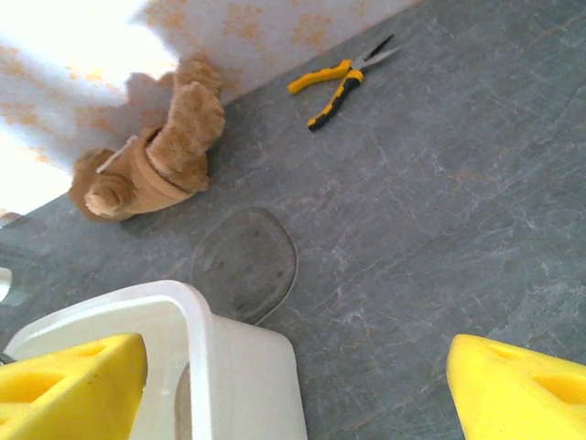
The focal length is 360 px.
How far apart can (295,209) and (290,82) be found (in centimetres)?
20.5

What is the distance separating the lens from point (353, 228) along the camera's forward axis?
1.318 ft

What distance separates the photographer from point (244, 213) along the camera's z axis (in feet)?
1.56

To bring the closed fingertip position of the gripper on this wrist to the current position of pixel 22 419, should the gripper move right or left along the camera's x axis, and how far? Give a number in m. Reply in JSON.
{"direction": "left", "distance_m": 0.043}

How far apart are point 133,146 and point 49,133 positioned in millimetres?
199

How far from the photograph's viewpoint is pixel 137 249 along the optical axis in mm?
548

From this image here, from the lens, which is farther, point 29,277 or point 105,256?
point 29,277

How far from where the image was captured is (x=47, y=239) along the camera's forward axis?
0.67 m

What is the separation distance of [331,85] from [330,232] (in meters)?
0.21

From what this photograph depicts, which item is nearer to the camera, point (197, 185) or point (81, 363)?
point (81, 363)

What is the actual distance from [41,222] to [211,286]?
464mm

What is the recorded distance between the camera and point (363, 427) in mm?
329

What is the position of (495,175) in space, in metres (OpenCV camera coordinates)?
(0.198, -0.041, 0.354)

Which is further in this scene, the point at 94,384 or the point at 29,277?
the point at 29,277

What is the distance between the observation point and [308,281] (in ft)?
1.33

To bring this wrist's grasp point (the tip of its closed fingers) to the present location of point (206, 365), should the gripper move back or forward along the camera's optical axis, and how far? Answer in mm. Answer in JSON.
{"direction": "forward", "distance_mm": 126}

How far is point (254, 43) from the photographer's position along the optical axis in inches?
19.50

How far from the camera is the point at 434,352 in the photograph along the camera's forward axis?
1.066ft

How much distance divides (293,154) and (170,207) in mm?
213

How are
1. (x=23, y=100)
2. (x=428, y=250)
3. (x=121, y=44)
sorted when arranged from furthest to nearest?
1. (x=23, y=100)
2. (x=121, y=44)
3. (x=428, y=250)

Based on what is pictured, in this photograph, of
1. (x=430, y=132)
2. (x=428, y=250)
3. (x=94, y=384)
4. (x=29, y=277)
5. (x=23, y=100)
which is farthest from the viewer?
(x=29, y=277)

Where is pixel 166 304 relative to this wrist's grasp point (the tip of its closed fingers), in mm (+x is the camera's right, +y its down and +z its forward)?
(-98, 30, 172)

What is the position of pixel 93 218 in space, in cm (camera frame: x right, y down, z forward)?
(-31.2, 0.3, 54.6)

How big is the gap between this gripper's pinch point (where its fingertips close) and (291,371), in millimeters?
286

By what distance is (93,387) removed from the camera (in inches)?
2.79

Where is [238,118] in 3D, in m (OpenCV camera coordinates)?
(-0.089, -0.150, 0.548)

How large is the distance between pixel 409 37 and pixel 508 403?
484 millimetres
